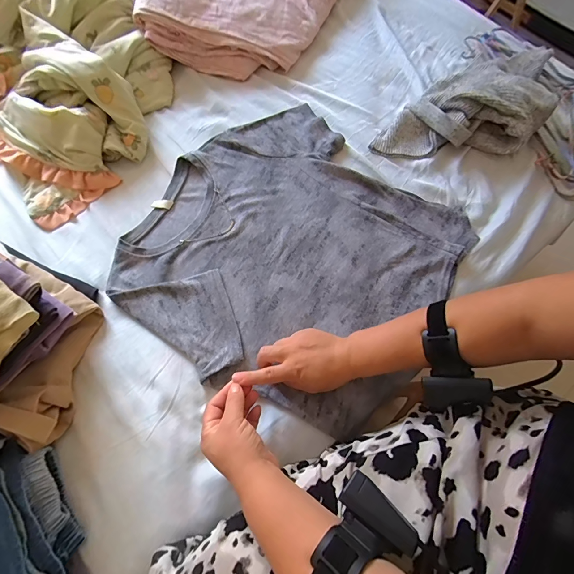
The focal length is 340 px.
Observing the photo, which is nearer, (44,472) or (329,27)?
(44,472)

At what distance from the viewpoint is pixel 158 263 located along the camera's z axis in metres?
0.541

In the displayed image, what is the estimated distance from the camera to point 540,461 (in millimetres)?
308

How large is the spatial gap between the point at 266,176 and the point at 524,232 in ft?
1.518

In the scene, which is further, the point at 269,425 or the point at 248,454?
the point at 269,425

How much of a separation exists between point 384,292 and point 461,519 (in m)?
0.298

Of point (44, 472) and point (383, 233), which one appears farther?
point (383, 233)

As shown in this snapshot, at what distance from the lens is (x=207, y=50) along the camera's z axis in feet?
2.278

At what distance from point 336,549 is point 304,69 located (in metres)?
0.831

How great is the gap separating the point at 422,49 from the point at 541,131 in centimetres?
32.3

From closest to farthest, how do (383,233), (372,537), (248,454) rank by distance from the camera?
(372,537) < (248,454) < (383,233)

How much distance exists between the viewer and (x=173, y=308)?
1.670 feet

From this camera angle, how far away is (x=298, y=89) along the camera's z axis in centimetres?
71.6

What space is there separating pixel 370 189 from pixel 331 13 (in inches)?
21.78

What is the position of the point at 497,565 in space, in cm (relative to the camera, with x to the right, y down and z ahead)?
(17.7, 23.4, 28.8)

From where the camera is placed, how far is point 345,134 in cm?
66.2

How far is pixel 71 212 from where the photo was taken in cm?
57.5

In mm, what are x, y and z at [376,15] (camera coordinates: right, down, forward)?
(213, -645, 813)

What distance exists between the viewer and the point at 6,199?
589mm

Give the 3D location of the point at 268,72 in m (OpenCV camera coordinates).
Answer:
(-0.038, -0.451, 0.721)

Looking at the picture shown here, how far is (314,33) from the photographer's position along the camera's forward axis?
2.496 feet

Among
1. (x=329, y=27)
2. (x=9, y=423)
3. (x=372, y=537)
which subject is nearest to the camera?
(x=372, y=537)

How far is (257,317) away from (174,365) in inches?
5.28
